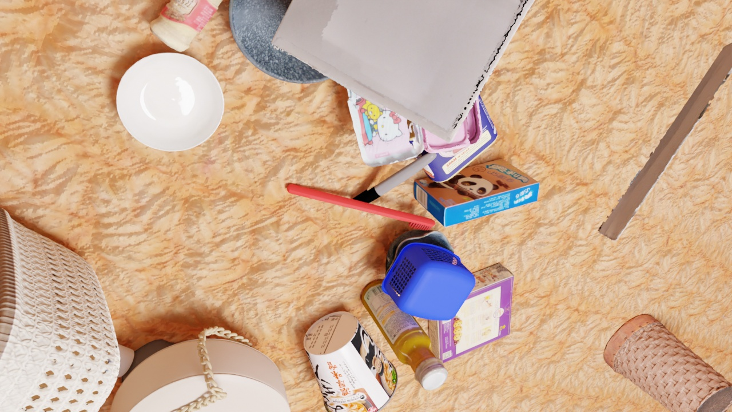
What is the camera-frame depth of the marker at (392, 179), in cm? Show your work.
Edge pixels: (359, 200), (436, 154)
Physical span across the view ≈ 11.6 cm
Apparent span = √((436 - 359)² + (200 - 154)²) = 90 px
Focal length ≈ 520 px
Distance from the camera = focal length × physical span / apparent span = 520 × 11.6 / 90 = 67.0 cm
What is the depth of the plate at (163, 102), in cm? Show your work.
Edge pixels: (115, 102), (224, 102)
Physical span across the view ≈ 11.3 cm
Apparent span = 224 - 115 = 109 px
Distance from the camera = focal length × physical span / apparent span = 520 × 11.3 / 109 = 53.9 cm
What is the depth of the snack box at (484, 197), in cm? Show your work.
Edge pixels: (421, 205), (532, 178)
Physical span across the view ≈ 16.1 cm
Apparent span = √((532 - 421)² + (205 - 178)²) = 114 px
Distance from the camera = focal length × physical span / apparent span = 520 × 16.1 / 114 = 73.4 cm
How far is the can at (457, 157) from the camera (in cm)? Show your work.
Edge pixels: (486, 108), (431, 179)
Physical span across the view ≈ 11.8 cm
Apparent span = √((486 - 431)² + (179 - 108)²) = 90 px
Distance from the camera = focal length × physical span / apparent span = 520 × 11.8 / 90 = 68.2 cm
